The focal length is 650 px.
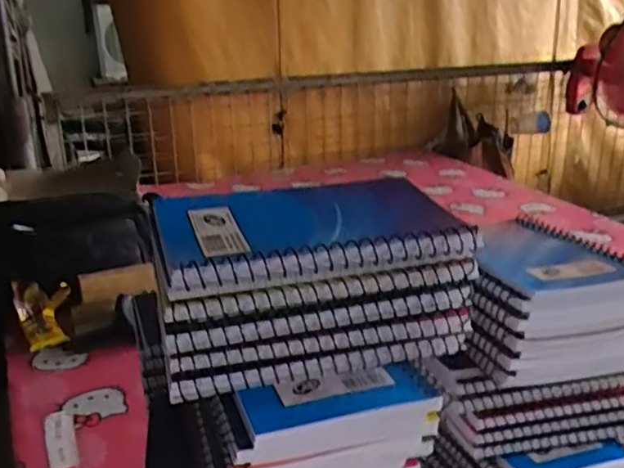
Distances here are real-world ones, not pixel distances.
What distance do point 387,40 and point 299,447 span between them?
1898 millimetres

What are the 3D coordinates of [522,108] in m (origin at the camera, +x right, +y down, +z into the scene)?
(0.710, -0.423, 2.179)

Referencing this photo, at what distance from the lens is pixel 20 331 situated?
38.23 inches

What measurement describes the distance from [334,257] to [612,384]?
0.244 meters

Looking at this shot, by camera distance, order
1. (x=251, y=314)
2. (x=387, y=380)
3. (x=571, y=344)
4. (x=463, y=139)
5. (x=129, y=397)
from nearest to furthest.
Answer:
(x=251, y=314)
(x=387, y=380)
(x=571, y=344)
(x=129, y=397)
(x=463, y=139)

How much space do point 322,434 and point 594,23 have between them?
2.431 metres

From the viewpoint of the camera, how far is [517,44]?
222.5 cm

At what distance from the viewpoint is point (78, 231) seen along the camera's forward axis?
3.239 ft

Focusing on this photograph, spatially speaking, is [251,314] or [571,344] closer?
[251,314]

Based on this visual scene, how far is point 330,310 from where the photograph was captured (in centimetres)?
26.2

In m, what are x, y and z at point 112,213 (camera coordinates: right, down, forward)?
(-0.298, -0.030, 0.967)

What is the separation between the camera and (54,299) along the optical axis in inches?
40.85

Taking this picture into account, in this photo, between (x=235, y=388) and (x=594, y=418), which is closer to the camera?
(x=235, y=388)

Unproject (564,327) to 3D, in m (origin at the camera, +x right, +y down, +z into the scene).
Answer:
(0.138, 0.051, 0.353)

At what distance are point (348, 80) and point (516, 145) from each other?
666 mm

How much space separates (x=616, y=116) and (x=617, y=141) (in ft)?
0.409

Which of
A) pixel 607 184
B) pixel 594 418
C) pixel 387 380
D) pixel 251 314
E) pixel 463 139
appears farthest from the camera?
pixel 607 184

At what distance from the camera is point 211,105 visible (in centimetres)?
170.3

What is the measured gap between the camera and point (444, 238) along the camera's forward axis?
0.269 m

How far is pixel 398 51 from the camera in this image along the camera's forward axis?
6.753ft

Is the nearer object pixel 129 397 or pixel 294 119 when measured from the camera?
pixel 129 397

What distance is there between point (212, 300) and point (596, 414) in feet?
0.900

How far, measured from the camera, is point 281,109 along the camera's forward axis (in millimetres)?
1819
